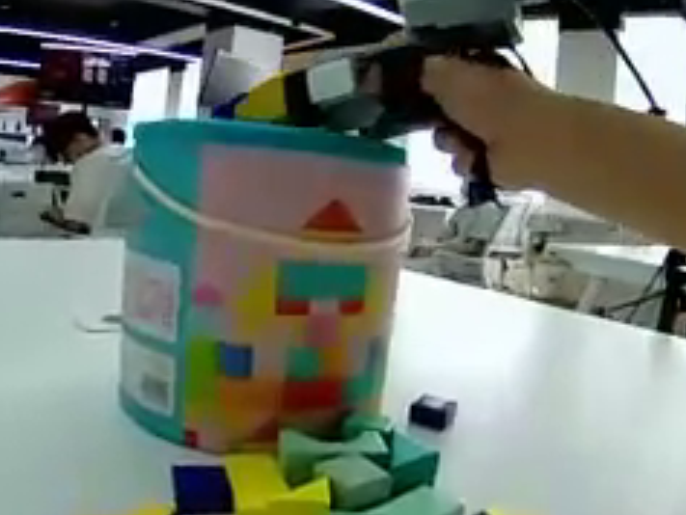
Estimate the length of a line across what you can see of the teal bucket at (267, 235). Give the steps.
True span ≈ 16.9 cm
Opposite edges: (127, 278), (392, 299)
Span in pixels = √((392 - 127)² + (299 - 278)²) = 266 px
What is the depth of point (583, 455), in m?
0.40
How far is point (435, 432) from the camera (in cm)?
43.3
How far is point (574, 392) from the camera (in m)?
0.54
